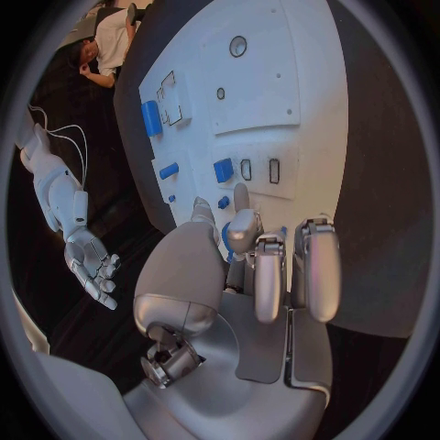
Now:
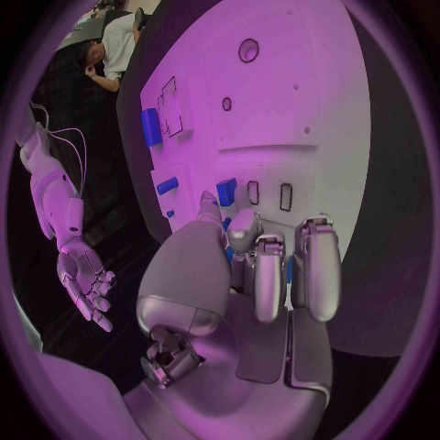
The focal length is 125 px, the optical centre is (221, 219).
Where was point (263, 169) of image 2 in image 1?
[254, 148]
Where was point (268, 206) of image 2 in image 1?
[259, 181]
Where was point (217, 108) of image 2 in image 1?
[212, 97]
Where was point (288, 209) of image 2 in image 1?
[277, 182]
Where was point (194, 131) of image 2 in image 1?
[192, 119]
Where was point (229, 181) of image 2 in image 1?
[225, 161]
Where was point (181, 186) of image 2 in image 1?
[181, 171]
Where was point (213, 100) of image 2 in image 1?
[208, 91]
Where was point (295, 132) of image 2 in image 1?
[279, 114]
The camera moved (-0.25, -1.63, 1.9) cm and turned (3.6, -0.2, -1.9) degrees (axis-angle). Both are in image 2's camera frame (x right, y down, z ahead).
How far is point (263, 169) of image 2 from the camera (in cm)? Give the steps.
Same point in image 1: (254, 148)
Lens distortion: too large to triangulate
Depth by eye ≈ 12.4 cm
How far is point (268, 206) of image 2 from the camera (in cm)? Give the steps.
Same point in image 1: (259, 181)
Lens distortion: too large to triangulate
Depth by eye ≈ 13.7 cm
